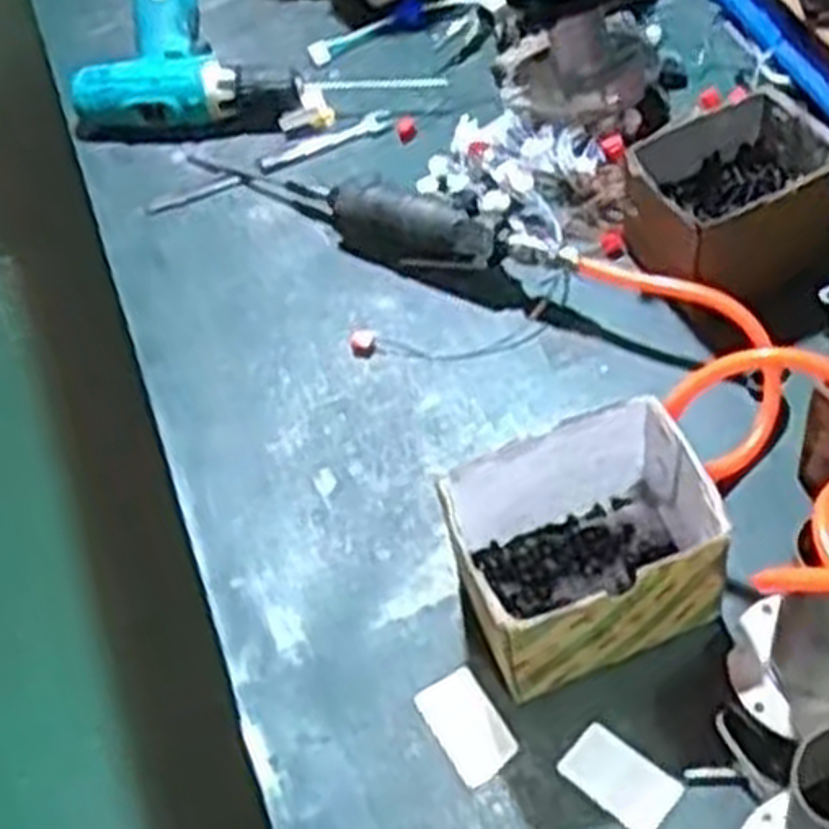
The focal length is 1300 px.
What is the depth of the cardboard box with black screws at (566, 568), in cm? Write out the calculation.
Opposite edges: (465, 597), (719, 491)
Actual span: about 16.3 cm
Span in pixels = sqrt((719 - 465)^2 + (597 - 491)^2) = 275 px
Distance from the camera = focal length * actual span / span in pixels = 1300 * 16.3 / 275 = 77.1 cm
